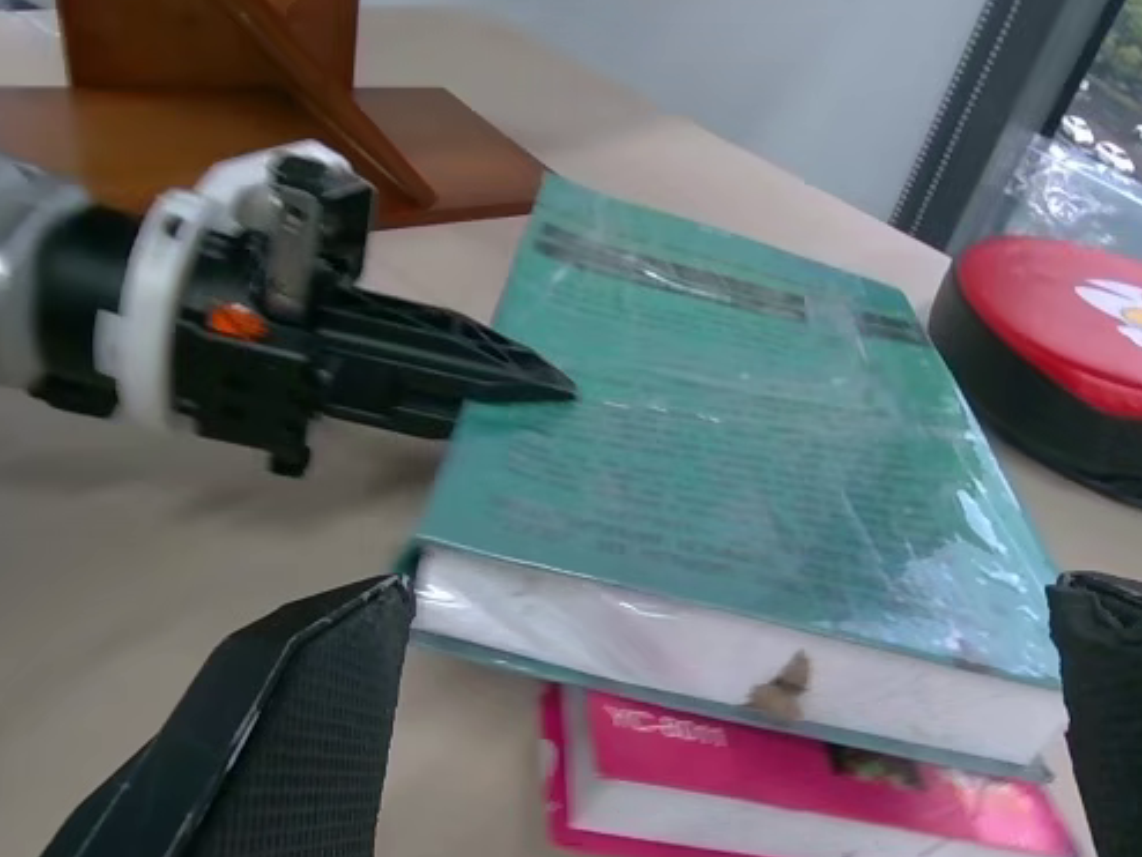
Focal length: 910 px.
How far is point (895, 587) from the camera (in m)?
0.236
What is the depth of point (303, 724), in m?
0.072
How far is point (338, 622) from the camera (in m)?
0.083
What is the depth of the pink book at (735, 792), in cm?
24.2
